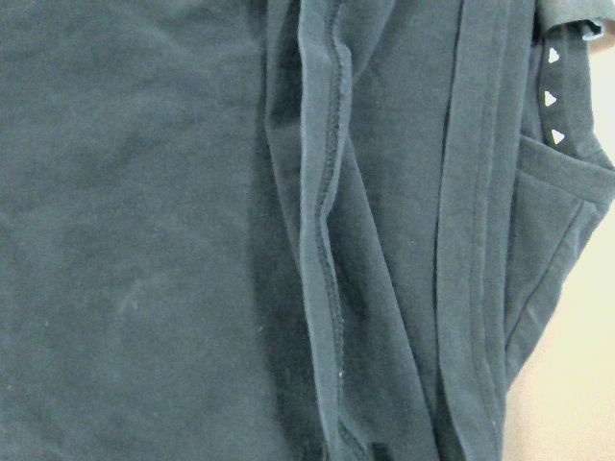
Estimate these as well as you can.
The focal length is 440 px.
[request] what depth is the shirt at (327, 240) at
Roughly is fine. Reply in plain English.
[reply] It's 180 mm away.
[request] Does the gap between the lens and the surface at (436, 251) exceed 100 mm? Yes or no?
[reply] yes
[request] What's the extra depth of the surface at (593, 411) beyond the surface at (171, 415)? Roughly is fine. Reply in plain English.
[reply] My estimate is 30 mm.
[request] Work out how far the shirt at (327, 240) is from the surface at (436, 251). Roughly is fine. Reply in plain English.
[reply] Estimated: 53 mm.
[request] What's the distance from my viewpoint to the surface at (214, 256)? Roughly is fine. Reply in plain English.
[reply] It's 186 mm away.
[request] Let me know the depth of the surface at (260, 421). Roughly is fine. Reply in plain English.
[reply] Depth: 179 mm.
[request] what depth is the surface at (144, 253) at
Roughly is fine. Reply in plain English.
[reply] I'd estimate 183 mm.
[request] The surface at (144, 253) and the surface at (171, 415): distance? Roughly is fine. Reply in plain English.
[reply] Estimated: 65 mm.
